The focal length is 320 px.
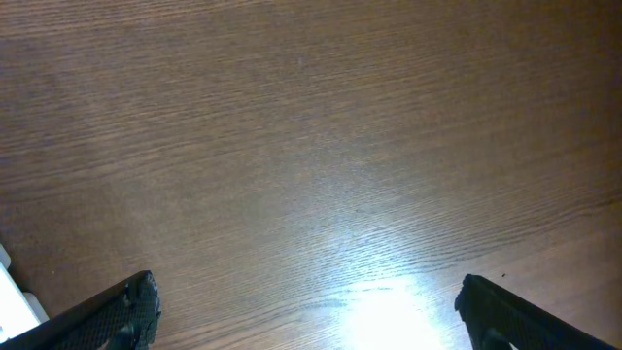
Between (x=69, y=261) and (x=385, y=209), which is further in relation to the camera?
(x=385, y=209)

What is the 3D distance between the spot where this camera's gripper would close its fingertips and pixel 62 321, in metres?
0.059

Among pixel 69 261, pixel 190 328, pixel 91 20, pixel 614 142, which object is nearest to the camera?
pixel 91 20

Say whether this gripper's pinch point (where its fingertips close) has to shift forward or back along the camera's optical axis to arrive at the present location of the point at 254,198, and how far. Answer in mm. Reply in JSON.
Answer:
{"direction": "forward", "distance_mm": 168}

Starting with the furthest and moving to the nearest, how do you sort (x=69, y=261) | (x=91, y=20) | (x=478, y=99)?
(x=478, y=99) → (x=69, y=261) → (x=91, y=20)

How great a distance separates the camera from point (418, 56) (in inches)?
10.90

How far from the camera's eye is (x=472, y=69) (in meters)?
0.293

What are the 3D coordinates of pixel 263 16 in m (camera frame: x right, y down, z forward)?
(-0.034, -0.120, 0.239)

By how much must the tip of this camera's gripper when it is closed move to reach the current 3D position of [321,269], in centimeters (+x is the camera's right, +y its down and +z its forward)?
(1.2, 5.4, 19.7)

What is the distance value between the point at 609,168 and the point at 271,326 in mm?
418

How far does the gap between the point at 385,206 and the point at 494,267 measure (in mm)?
161

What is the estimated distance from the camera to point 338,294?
301mm

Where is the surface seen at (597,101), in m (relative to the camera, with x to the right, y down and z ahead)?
(0.314, -0.078, 0.340)

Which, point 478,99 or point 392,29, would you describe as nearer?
point 392,29

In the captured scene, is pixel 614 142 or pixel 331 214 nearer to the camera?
pixel 331 214

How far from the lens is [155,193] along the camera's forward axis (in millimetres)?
242

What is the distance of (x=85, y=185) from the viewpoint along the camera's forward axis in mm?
229

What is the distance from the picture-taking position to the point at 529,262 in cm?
35.9

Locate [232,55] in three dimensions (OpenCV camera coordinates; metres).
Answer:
(-0.057, -0.089, 0.238)

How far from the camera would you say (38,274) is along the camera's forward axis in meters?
0.232

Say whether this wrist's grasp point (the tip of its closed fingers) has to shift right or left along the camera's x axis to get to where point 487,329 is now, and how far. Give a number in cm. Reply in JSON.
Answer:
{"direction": "right", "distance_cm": 4.7}

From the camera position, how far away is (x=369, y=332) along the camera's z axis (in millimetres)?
319

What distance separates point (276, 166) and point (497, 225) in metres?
0.248

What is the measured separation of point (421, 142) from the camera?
0.293 meters

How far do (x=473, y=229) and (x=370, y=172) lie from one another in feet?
0.455

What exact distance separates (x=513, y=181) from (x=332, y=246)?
0.680 ft

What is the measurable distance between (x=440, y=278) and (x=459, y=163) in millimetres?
122
